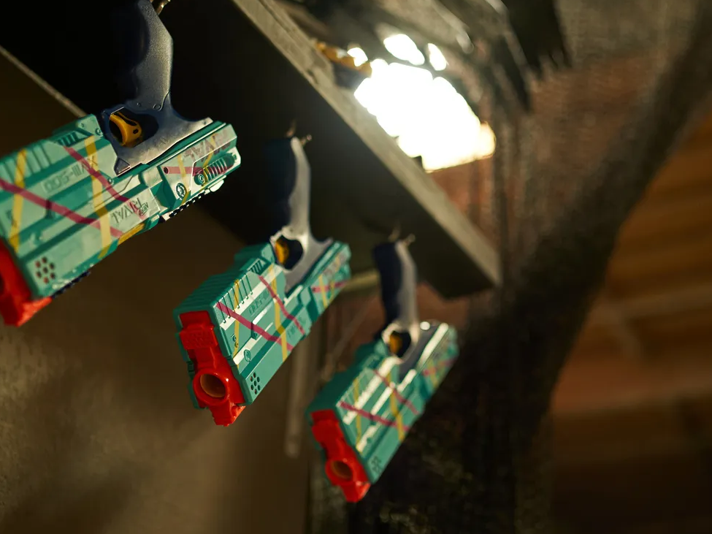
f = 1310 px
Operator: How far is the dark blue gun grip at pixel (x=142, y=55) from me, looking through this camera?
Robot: I'd say 1123 mm.
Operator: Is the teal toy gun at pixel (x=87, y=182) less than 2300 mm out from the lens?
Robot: yes
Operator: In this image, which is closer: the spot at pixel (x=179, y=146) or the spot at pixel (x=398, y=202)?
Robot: The spot at pixel (x=179, y=146) sits closer.
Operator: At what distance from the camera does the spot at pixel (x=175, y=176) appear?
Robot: The depth is 1111 mm.
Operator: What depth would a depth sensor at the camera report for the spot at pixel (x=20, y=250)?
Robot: The depth is 1004 mm.
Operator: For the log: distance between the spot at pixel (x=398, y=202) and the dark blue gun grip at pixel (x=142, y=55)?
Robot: Best guess: 370 mm.
